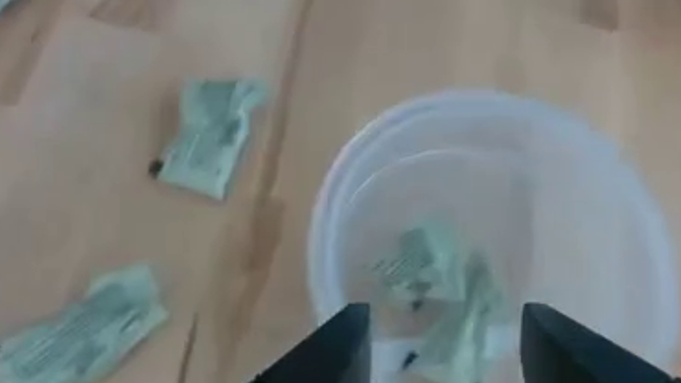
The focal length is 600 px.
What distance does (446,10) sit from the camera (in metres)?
0.305

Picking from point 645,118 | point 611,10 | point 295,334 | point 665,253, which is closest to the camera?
point 665,253

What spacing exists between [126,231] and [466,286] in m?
0.129

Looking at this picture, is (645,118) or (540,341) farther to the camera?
(645,118)

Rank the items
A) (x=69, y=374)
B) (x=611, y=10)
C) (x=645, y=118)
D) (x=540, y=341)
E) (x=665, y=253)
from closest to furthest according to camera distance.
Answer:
(x=540, y=341) < (x=665, y=253) < (x=69, y=374) < (x=645, y=118) < (x=611, y=10)

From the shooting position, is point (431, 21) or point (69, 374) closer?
point (69, 374)

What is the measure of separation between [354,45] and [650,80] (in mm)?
159

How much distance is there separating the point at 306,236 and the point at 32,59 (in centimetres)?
13.2

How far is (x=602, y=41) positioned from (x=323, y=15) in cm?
15.0

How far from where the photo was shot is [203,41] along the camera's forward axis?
275mm

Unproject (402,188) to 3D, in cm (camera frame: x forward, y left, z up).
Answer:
(19.5, -2.0, 0.1)

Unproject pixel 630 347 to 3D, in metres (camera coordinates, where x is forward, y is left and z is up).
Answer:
(0.158, -0.082, -0.044)

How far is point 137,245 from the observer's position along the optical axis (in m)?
0.231

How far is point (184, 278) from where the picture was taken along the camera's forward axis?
22.8cm

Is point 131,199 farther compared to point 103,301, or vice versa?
point 131,199

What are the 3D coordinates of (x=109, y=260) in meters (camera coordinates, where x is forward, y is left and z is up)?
(0.227, 0.084, -0.026)

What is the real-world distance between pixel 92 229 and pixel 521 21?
0.742 feet

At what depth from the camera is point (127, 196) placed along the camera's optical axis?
0.784ft

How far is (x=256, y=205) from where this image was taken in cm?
24.5

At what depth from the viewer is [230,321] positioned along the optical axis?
22.3 cm

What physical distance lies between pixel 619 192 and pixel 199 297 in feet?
0.494

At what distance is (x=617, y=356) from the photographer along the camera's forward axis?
78mm

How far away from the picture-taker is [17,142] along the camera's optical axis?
24.2cm
